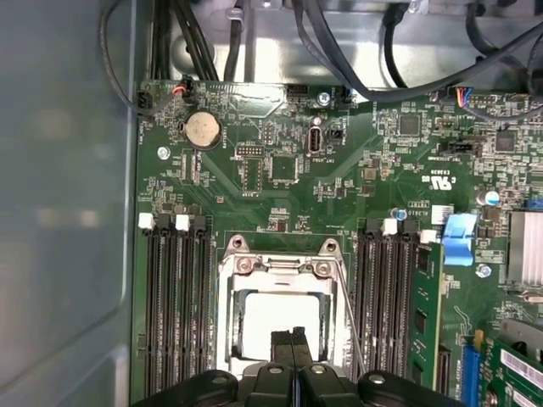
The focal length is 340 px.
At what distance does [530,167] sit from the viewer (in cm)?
20.0

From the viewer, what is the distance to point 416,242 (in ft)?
0.635

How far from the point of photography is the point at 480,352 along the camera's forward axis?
0.624ft

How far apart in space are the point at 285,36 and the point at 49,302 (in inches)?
7.61

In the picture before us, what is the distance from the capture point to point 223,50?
216 millimetres

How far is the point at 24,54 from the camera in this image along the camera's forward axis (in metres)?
0.112

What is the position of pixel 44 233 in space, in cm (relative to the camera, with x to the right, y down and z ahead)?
(-8.5, 1.0, 12.6)

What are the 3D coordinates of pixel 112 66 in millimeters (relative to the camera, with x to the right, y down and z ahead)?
(-82, -73, 173)

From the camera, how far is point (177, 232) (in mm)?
196

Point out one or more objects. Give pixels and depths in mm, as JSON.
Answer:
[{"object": "cpu cover", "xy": [276, 267], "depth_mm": 196}]

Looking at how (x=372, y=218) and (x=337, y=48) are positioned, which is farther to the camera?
(x=372, y=218)

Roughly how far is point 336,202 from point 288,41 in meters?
0.107

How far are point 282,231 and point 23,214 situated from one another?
127 mm

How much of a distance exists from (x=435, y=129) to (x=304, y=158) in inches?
3.17

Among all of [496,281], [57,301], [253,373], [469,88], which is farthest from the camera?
[496,281]

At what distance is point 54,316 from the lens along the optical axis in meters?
0.134

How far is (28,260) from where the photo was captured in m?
0.118
